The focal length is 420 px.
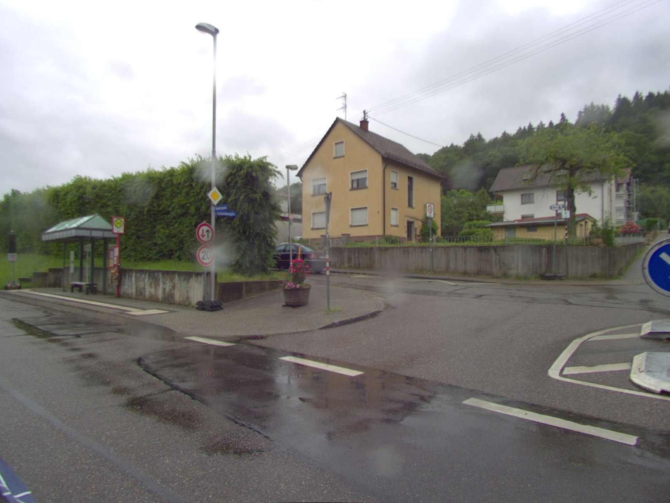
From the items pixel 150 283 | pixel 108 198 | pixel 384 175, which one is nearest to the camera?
pixel 150 283

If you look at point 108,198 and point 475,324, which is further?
point 108,198

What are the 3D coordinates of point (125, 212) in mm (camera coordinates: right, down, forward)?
(-9902, -1779, 19431)

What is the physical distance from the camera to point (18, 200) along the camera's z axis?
98.2 feet

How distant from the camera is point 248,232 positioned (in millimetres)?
13937

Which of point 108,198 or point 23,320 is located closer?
point 23,320

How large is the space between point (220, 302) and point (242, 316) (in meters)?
1.48

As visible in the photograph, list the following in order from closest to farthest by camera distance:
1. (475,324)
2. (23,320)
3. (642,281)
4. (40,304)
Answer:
(642,281)
(475,324)
(23,320)
(40,304)

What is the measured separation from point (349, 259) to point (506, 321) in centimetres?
1393

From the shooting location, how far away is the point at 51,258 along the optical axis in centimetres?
2603

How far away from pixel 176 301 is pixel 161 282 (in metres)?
1.16

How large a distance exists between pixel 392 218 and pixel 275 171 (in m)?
17.9

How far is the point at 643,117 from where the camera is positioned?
5.00 metres

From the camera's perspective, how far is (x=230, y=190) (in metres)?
14.1

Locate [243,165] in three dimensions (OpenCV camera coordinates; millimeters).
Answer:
(-3109, -2845, 14074)

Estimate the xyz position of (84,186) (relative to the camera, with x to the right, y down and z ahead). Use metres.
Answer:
(-13.76, -3.49, 22.49)

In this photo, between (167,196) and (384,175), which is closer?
(167,196)

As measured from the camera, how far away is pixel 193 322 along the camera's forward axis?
10118 mm

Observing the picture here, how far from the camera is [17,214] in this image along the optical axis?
29.2m

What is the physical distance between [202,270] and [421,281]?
8.57 m

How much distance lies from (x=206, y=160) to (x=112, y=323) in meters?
7.19

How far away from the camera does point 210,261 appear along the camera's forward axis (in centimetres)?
1205

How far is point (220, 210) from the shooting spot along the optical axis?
12.1m
